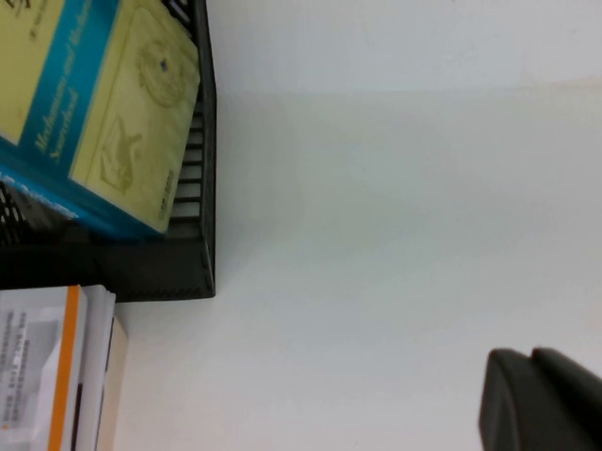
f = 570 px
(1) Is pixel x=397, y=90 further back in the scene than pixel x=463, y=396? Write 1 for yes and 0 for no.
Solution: 1
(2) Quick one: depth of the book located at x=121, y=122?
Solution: 0.408 meters.
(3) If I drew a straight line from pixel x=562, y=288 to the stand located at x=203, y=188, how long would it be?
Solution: 0.326 meters.
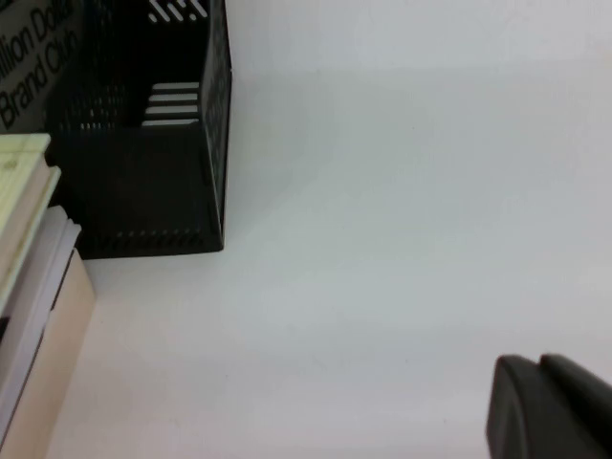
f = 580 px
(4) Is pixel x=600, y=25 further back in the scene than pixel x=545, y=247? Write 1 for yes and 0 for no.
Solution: 1
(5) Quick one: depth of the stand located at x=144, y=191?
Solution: 0.330 meters.
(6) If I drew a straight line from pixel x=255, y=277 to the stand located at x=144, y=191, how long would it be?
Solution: 0.081 meters.
